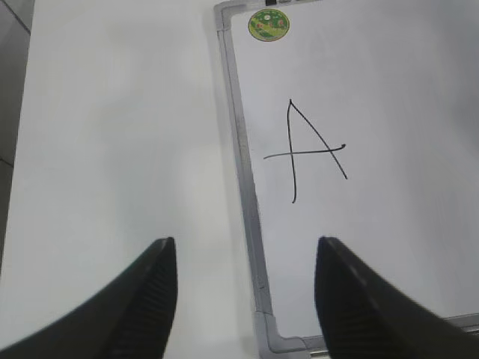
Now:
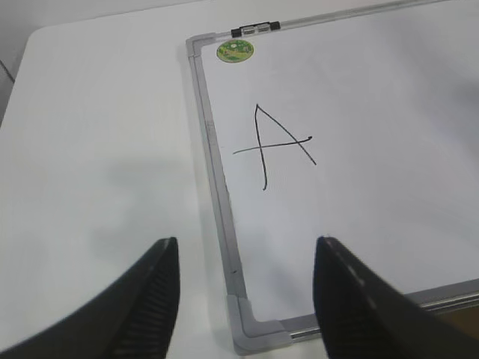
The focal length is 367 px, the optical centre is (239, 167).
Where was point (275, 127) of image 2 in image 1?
[307, 130]
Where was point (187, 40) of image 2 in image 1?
[215, 7]
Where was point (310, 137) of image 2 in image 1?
[343, 146]
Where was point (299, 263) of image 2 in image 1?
hidden
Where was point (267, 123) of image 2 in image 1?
[300, 125]
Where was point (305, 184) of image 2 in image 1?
[334, 200]
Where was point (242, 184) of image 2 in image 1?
[272, 195]
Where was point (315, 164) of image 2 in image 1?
[345, 178]
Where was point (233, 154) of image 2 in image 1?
[264, 159]
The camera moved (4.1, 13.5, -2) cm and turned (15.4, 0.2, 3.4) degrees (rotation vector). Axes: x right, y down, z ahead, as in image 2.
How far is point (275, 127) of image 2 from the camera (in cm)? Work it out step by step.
Same point in image 1: (307, 130)
Lens distortion: small
Corrected for the turn = (307, 130) rotated by (-15.4, -0.2, -3.4) degrees = (307, 225)
Disparity in y = 225 - 127 = 98 px
Pixels from centre = 225 - 167 = 58 px
Depth = (focal length × move down - pixels from centre × move ahead) / disparity = (367 × 13.5 - 58 × (-2)) / 98 = (4954.5 - (-116)) / 98 = 5070.5 / 98 = 51.7 cm
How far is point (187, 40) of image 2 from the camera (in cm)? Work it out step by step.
Same point in image 1: (215, 7)
Lens distortion: small
Corrected for the turn = (215, 7) rotated by (-15.4, -0.2, -3.4) degrees = (210, 116)
Disparity in y = 116 - 40 = 76 px
Pixels from centre = 116 - 167 = -51 px
Depth = (focal length × move down - pixels from centre × move ahead) / disparity = (367 × 13.5 - (-51) × (-2)) / 76 = (4954.5 - 102) / 76 = 4852.5 / 76 = 63.8 cm
